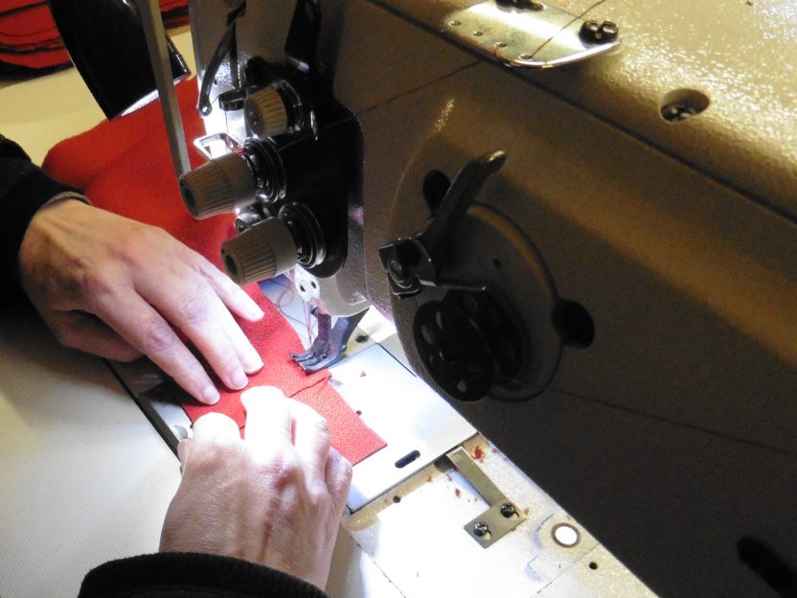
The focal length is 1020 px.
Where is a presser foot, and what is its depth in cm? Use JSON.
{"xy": [328, 341], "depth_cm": 47.4}
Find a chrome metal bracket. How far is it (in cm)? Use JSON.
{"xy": [492, 496], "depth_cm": 44.3}
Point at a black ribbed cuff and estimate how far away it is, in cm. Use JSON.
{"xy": [216, 580], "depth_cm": 35.8}
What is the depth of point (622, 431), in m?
0.303
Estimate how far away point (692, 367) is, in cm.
28.1
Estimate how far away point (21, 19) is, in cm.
68.5
